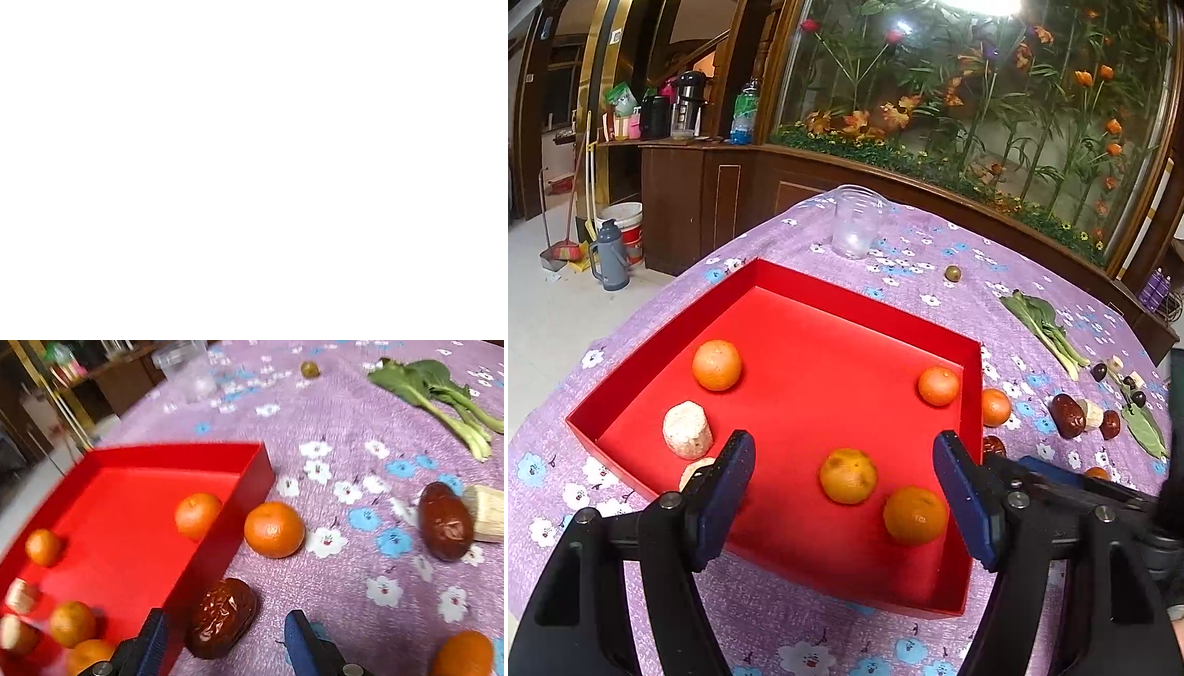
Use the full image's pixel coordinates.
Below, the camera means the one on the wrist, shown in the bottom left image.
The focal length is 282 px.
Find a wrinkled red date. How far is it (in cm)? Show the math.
Location: (222, 618)
Edges: (196, 657), (246, 583)
Size in the image = sqrt((246 - 196)**2 + (657 - 583)**2) = 89 px
Physical size ~ 4.4 cm
Depth = focal length * physical size / size in the image = 282 * 4.4 / 89 = 13.9 cm
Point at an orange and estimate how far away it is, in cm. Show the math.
Location: (274, 529)
Edges: (253, 509), (296, 551)
Size in the image = sqrt((296 - 253)**2 + (551 - 509)**2) = 60 px
Physical size ~ 3.3 cm
Depth = focal length * physical size / size in the image = 282 * 3.3 / 60 = 15.5 cm
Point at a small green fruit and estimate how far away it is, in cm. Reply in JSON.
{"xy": [309, 368], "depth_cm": 28.5}
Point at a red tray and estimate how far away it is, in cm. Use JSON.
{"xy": [257, 464], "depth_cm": 17.8}
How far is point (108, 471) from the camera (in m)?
0.310
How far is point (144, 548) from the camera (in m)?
0.206
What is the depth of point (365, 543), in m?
0.149
